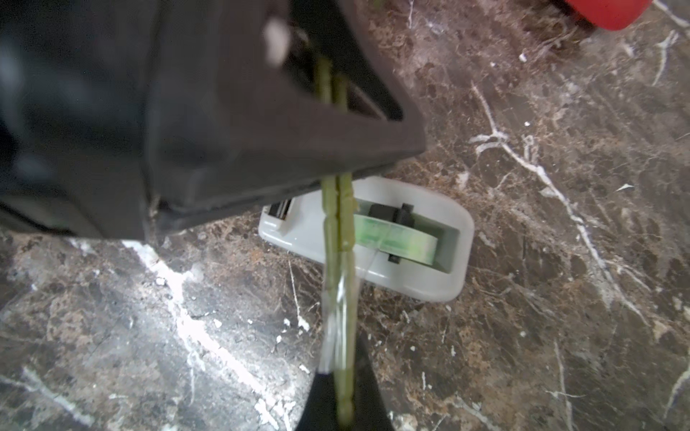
1. Relative to my fingertips, how far to the side is the tape?
Right by 16 mm.
2. Along the gripper frame's vertical axis, how far is the tape from where the gripper points?
(A) down by 29 mm
(B) up by 29 mm
B
3. how far do the fingers have to go forward to get to the tape
(A) 35 mm
(B) 72 mm
A
